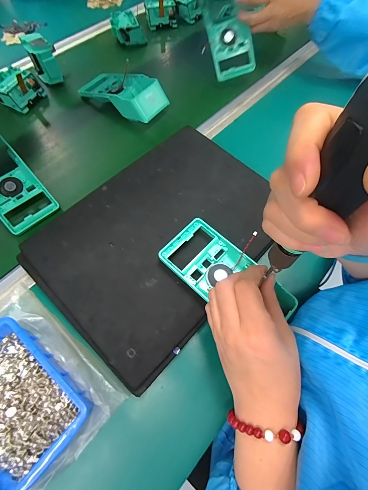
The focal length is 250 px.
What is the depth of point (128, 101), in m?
0.479
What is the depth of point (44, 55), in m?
0.497
